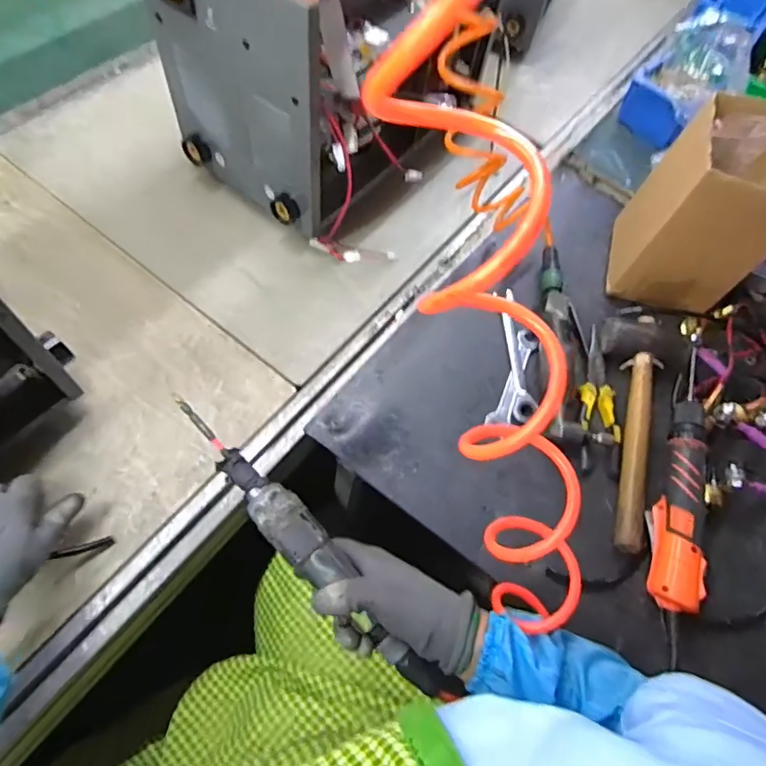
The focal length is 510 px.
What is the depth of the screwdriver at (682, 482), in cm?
57.5
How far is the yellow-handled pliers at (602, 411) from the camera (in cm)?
62.8
